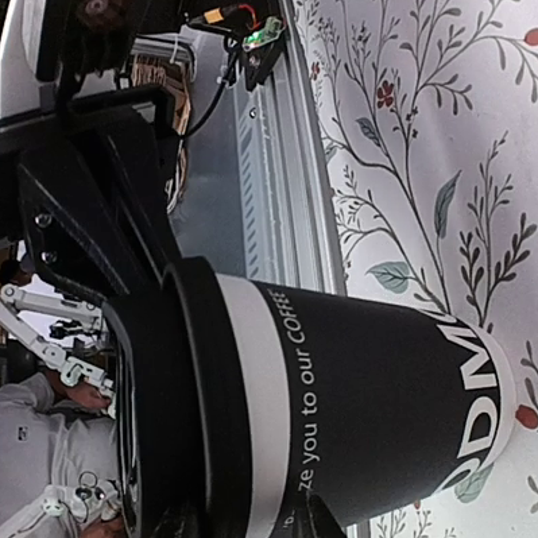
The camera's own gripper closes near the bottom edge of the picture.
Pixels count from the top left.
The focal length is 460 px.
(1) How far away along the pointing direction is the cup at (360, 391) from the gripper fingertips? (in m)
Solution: In the gripper's forward direction, the gap from the tips to the cup at (360, 391) measures 0.020 m.
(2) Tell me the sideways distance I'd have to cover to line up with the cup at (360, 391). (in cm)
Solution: The side offset from the fingertips to the cup at (360, 391) works out to 2.7 cm to the right.
